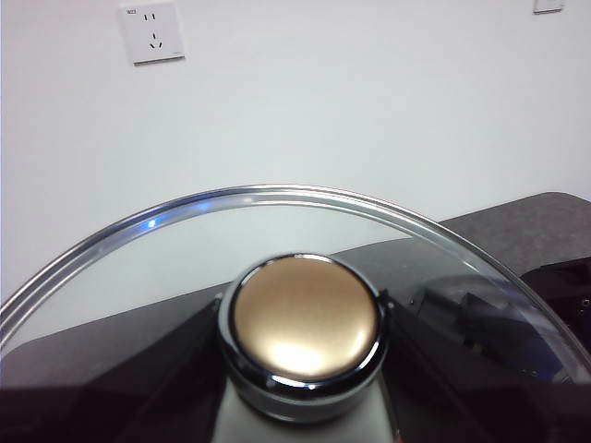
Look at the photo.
Of the surface at column 173, row 41 and the surface at column 286, row 428, the one in front from the camera's view is the surface at column 286, row 428.
The distance from the camera to the surface at column 310, row 389 is 9 cm.
Relative to the camera, the surface at column 18, row 256 sits at a depth of 80 cm.
Between the surface at column 277, row 196 and the surface at column 550, row 88, the one closer to the camera is the surface at column 277, row 196.
The surface at column 232, row 426 lies at roughly 11 cm from the camera.
The distance of the surface at column 550, row 88 from the surface at column 310, row 389 is about 118 cm.
